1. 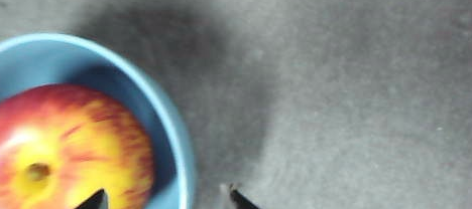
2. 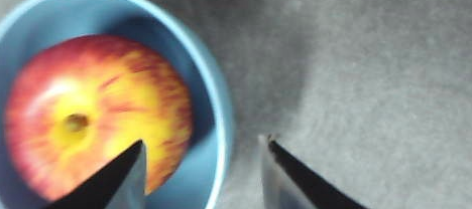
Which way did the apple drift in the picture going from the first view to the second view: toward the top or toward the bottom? toward the top
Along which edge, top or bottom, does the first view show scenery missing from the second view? top
